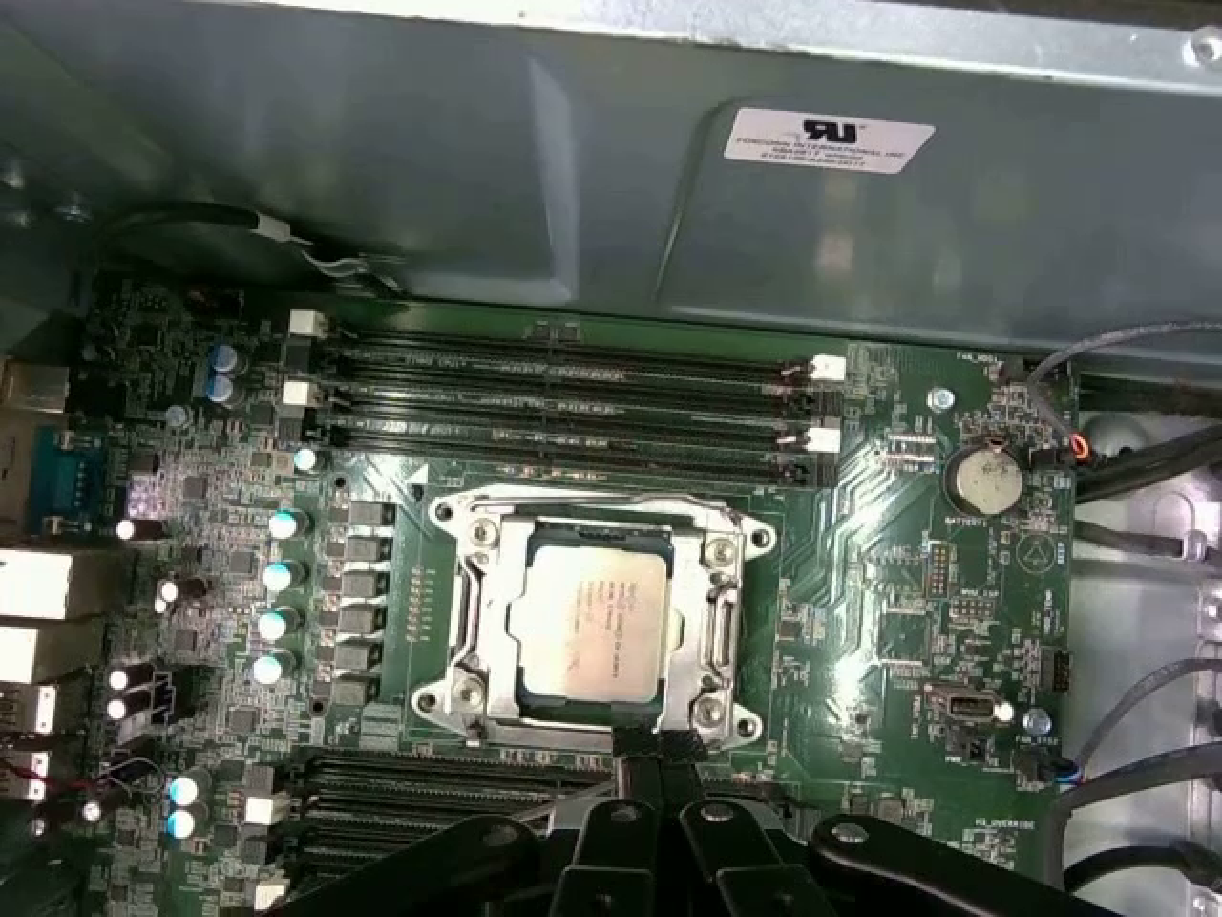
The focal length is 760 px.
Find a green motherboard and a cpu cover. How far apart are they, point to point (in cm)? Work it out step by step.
Green motherboard: pixel (898, 574), depth ≈ 22.7 cm
Cpu cover: pixel (711, 616), depth ≈ 21.8 cm
Gap across the image ≈ 5.9 cm
Depth gap = 22.7 − 21.8 = 0.9 cm
Straight-line distance = √(gap across the image² + depth gap²) = √(5.9² + 0.9²) = 6.0 cm
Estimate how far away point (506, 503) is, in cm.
22.1
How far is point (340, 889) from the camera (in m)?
0.09
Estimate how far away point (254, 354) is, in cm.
22.6
